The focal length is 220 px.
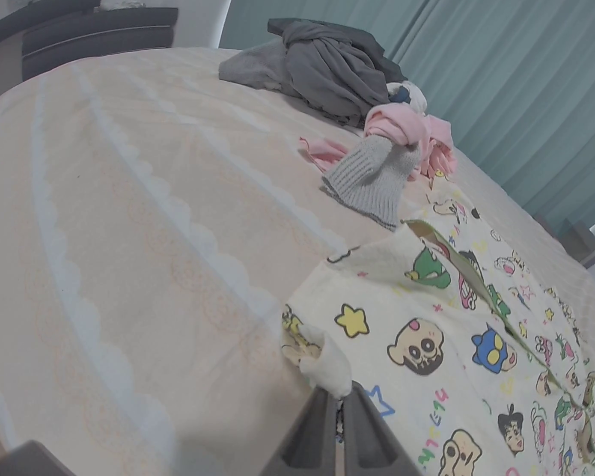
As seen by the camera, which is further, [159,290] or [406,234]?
[406,234]

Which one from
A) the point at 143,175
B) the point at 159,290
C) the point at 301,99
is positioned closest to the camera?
the point at 159,290

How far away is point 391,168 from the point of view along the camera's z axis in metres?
0.268

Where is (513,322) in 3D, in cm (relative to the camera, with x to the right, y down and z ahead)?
(24.7, 9.3, 16.8)

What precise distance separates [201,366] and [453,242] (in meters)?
0.235

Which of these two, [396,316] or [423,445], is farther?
[396,316]

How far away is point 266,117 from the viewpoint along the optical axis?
294 millimetres

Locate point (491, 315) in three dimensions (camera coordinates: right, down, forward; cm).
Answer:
(19.5, 7.5, 16.1)

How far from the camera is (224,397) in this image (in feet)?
0.272

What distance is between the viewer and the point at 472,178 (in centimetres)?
58.8

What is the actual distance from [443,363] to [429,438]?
5.4 cm

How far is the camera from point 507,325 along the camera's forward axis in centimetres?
15.9

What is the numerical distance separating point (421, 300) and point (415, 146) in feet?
0.688

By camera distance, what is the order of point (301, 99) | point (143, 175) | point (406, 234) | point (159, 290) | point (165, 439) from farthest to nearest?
point (301, 99), point (143, 175), point (406, 234), point (159, 290), point (165, 439)

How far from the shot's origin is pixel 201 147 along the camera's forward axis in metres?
0.199

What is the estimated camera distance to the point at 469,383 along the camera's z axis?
4.27 inches

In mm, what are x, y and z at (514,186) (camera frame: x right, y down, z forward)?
(1346, -386, 991)

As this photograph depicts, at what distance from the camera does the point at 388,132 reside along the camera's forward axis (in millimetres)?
233

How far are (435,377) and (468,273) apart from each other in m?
0.121

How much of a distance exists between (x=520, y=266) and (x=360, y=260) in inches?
14.09

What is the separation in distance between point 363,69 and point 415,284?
34.2cm

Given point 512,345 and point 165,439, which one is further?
point 512,345

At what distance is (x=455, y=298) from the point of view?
0.155 metres
